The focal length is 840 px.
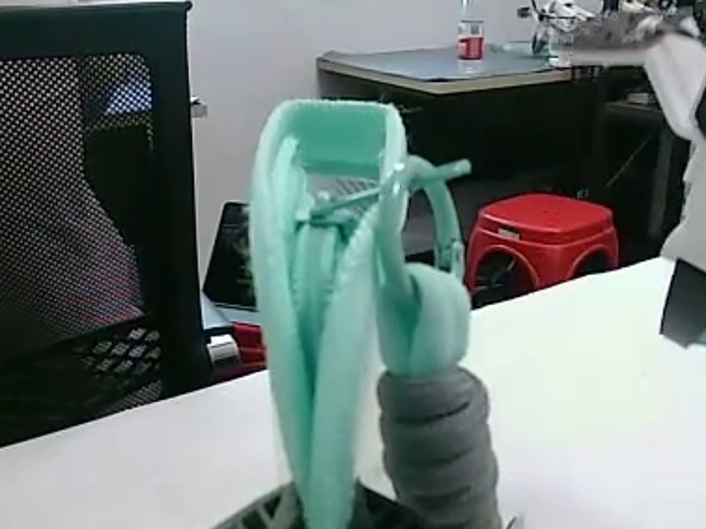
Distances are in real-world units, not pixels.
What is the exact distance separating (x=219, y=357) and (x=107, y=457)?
1.268ft

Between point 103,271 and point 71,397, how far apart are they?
11.8cm

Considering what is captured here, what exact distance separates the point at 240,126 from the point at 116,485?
2.34m

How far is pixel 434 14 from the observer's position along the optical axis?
289.3 cm

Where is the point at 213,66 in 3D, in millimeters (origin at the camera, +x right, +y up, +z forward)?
(-417, 590, 2597)

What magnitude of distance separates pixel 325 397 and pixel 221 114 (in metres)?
2.61

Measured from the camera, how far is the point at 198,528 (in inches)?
15.23

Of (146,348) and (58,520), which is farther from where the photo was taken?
(146,348)

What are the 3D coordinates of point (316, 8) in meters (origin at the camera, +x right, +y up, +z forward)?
(-0.112, 0.790, 2.699)

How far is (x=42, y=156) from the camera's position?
0.66 metres

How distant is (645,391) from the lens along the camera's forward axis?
0.46 m

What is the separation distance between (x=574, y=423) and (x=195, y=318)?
0.44 m

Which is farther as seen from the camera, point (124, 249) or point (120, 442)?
point (124, 249)

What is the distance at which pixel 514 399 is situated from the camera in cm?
46.3

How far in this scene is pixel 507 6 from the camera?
3.00 meters

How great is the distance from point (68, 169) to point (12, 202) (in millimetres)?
50

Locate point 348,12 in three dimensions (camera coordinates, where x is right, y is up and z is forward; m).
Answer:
(-0.014, 0.795, 2.752)

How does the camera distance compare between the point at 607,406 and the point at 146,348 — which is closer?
the point at 607,406

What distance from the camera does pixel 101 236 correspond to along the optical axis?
0.72 m

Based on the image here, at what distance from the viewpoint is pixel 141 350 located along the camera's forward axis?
77.8cm

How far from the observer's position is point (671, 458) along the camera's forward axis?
1.304 feet
